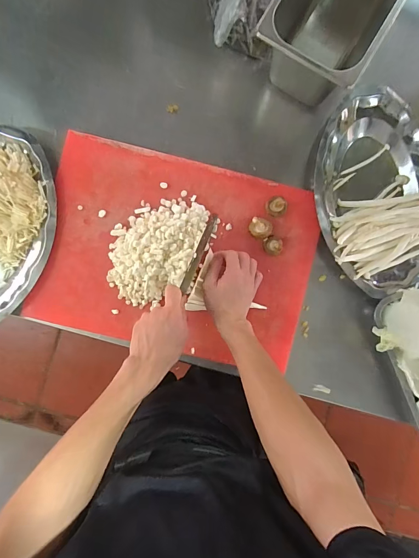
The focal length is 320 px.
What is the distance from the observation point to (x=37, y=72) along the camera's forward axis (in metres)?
0.61

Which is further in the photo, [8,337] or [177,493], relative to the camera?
[8,337]

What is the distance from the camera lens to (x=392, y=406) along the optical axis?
23.66 inches

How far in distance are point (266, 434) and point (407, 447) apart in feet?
4.42

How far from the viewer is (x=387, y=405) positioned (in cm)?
60.3

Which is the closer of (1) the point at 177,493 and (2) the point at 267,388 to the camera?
(1) the point at 177,493

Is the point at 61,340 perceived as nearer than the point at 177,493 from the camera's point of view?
No

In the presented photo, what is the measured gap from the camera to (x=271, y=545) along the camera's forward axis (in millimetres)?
289

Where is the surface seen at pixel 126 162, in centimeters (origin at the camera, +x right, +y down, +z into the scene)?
(-15.4, -21.6, 59.6)

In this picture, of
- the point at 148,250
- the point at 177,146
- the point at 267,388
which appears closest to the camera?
the point at 267,388

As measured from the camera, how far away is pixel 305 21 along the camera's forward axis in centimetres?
62.8

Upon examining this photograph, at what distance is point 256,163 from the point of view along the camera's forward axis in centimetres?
62.9

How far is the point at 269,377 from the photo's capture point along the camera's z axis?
433 mm

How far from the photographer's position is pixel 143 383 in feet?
1.42

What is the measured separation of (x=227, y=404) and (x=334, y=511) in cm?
24.8

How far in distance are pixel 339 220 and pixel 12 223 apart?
59.3cm

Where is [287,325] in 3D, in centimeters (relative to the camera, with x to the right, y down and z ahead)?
(14.4, 8.7, 60.0)

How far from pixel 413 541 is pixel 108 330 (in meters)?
1.78

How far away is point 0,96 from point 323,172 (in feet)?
2.05

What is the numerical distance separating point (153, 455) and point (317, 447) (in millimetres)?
200

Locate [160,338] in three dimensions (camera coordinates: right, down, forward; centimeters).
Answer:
(-7.0, 8.6, 46.5)

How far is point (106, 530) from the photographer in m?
0.31

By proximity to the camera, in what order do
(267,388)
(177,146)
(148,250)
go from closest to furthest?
(267,388) < (148,250) < (177,146)
